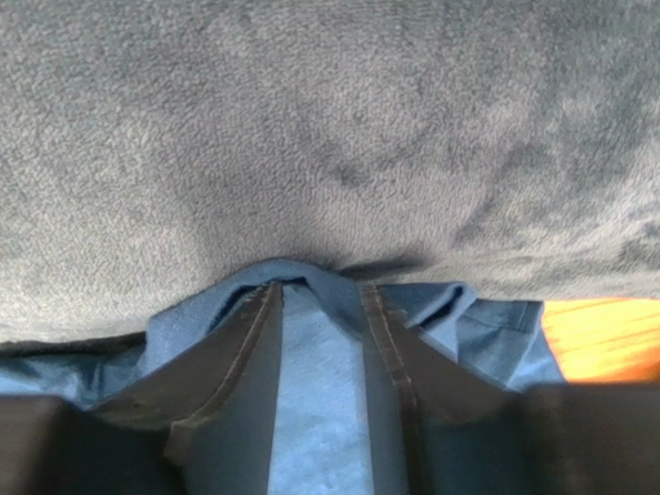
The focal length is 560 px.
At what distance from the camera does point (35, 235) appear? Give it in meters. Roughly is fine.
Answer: 0.13m
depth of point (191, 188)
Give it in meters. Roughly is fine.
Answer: 0.13m
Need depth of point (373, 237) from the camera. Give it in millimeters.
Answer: 161mm
